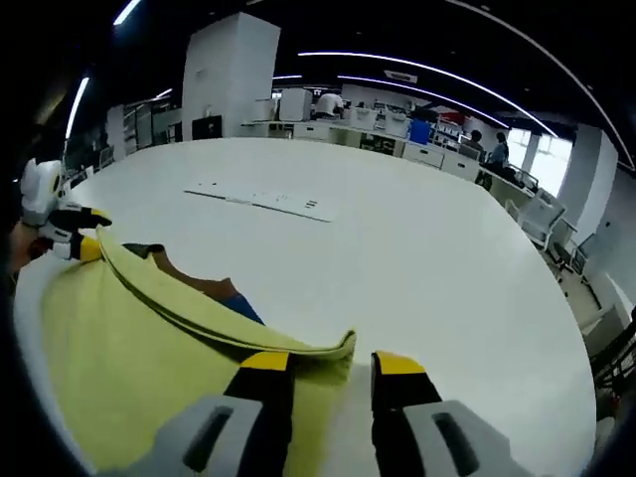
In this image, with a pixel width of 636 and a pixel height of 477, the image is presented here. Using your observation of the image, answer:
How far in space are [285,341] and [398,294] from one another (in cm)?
10.8

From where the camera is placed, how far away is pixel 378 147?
4.120m

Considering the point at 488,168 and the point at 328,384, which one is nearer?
the point at 328,384

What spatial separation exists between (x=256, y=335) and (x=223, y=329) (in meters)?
0.024

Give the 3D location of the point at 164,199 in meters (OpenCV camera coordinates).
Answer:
(-0.301, -0.100, 0.289)

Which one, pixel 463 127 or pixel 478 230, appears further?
pixel 463 127

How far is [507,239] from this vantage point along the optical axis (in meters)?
0.306

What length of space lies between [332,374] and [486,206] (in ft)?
1.932

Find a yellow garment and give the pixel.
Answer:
[129,348]

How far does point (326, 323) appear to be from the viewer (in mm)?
147

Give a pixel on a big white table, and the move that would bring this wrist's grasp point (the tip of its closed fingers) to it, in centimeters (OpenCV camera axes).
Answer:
[417, 258], offset (8.9, -5.0, 9.3)

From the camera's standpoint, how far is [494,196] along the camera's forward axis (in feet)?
7.567

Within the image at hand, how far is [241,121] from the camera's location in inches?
86.47

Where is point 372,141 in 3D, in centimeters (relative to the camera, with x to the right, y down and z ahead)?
(97.2, -249.0, 409.9)

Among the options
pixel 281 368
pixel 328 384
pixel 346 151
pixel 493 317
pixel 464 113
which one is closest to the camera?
pixel 281 368

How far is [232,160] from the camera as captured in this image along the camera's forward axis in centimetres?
48.2

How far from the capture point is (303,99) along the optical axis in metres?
1.766

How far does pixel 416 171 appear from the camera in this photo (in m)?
0.576

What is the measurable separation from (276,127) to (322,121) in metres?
1.292
